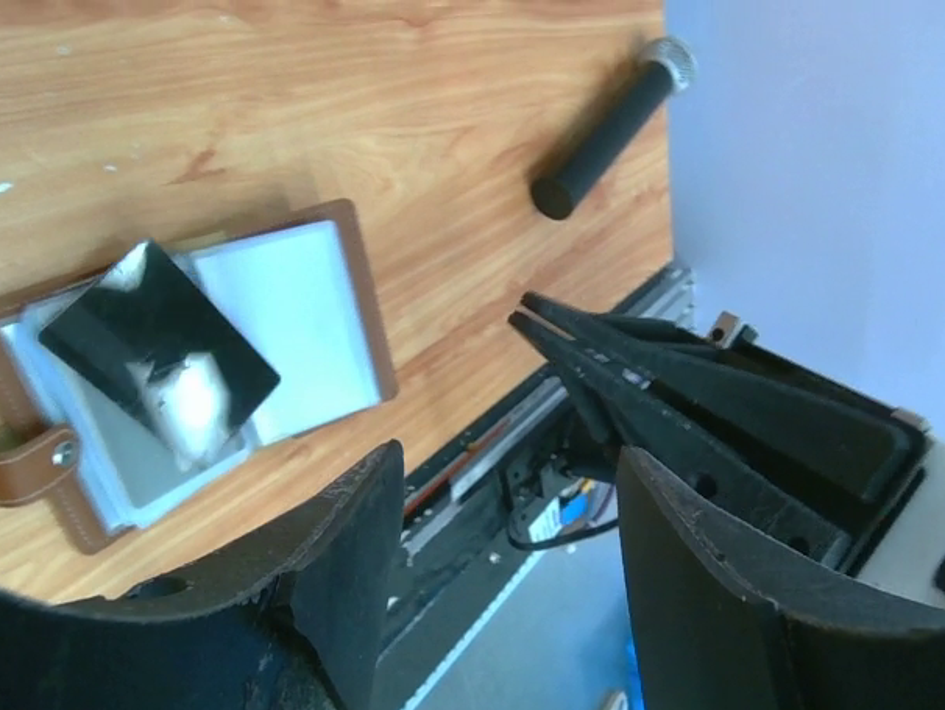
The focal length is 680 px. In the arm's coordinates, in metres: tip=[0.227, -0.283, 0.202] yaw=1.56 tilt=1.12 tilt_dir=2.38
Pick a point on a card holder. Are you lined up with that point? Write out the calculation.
Card holder: pixel (28, 456)
Where the gripper would land if lowered vertically: (115, 373)
Error right in the picture ≈ -0.033 m
Error up in the picture ≈ -0.024 m
Picture right, in the arm's axes = (cos(yaw), sin(yaw)) = (cos(1.56), sin(1.56)) = (0.011, 1.000)
Picture up, in the arm's axes = (-sin(yaw), cos(yaw)) = (-1.000, 0.011)
Move = error right * picture right + error up * picture up = -0.033 * (0.011, 1.000) + (-0.024) * (-1.000, 0.011) = (0.024, -0.033) m
Goal = tip + move = (0.227, -0.283) + (0.024, -0.033) = (0.251, -0.316) m
Length of the move = sqrt(0.024^2 + (-0.033)^2) = 0.041 m
Lined up (within 0.02 m)? 0.041 >= 0.02, so no
